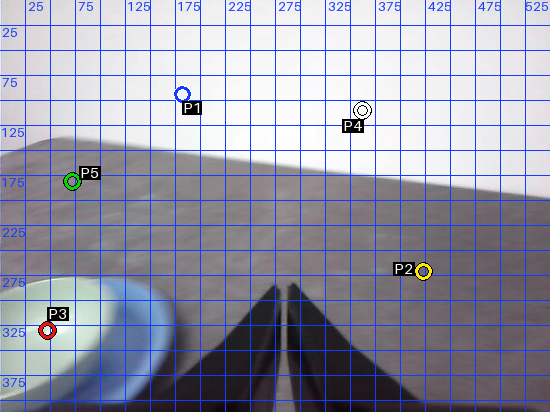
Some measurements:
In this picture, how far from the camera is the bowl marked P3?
39.2 centimeters
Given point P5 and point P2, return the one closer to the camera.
point P2
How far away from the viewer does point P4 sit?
69.9 centimeters
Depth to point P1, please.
80.6 centimeters
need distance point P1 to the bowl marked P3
54.8 centimeters
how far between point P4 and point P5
56.5 centimeters
